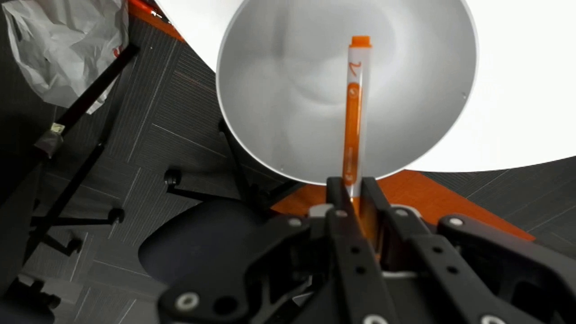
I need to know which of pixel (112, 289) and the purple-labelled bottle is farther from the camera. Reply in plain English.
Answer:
I don't see a purple-labelled bottle.
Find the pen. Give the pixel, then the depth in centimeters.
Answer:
(352, 131), 16 centimeters
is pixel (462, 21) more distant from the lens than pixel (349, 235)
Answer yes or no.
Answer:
Yes
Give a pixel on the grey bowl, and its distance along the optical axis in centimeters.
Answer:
(270, 103), 26 centimeters
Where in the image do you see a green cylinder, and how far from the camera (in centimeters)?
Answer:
I can't see the green cylinder here.
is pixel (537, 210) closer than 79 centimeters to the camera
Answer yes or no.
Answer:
No
